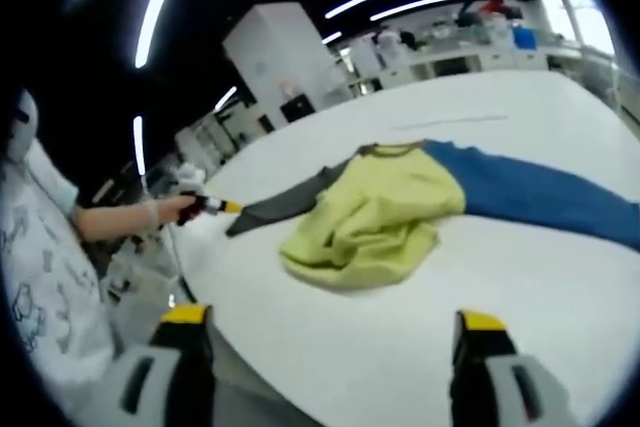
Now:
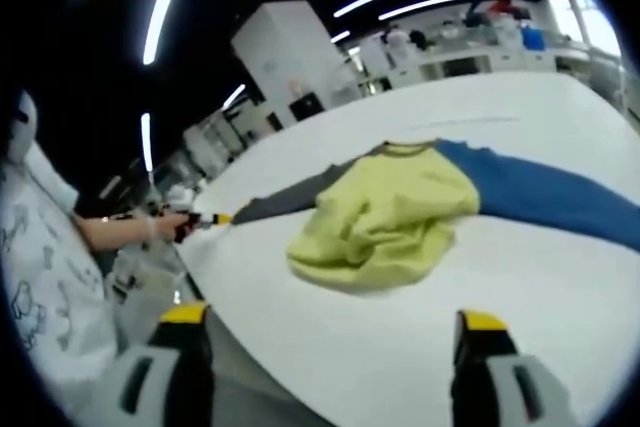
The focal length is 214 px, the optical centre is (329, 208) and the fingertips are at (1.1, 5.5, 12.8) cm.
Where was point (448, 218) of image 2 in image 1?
[432, 219]
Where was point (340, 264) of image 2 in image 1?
[326, 265]
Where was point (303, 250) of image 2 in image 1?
[296, 250]
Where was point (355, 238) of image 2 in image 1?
[338, 242]
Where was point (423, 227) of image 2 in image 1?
[407, 228]
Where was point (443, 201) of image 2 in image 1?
[427, 202]
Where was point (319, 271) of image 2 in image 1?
[310, 271]
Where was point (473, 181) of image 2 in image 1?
[459, 181]
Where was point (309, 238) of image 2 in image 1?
[302, 239]
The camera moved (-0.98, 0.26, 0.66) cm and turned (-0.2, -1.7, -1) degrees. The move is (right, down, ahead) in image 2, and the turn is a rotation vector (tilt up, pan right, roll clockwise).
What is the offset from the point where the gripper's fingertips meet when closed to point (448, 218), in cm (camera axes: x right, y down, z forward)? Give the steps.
Match in image 1: (432, 219)
Lens distortion: too large to triangulate
Estimated depth ≈ 23.8 cm
Right of the camera ≈ 14.9 cm
Down from the camera ≈ 1.2 cm
From the fingertips = (right, down, depth) − fingertips = (14.9, 1.2, 23.8) − (1.1, 5.5, 12.8) = (13.8, -4.3, 11.0) cm
Would closing now pinch that exact spot? no
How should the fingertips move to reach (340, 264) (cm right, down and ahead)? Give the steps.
Match in image 1: (326, 265)
Lens distortion: small
Corrected for the turn = (326, 265) rotated by (0.2, 1.7, 1) degrees = (331, 264)
Shift in x = 331 − 340 = -9 px, too small to triangulate
Estimated depth ≈ 26.0 cm
Right of the camera = (x − centre x) × depth ÷ focal length = (340 − 329) × 26.0 ÷ 214 = 1.3 cm
Down from the camera = (y − centre y) × depth ÷ focal length = (264 − 208) × 26.0 ÷ 214 = 6.8 cm
From the fingertips = (right, down, depth) − fingertips = (1.3, 6.8, 26.0) − (1.1, 5.5, 12.8) = (0.2, 1.3, 13.2) cm
Would closing now pinch that exact spot? no
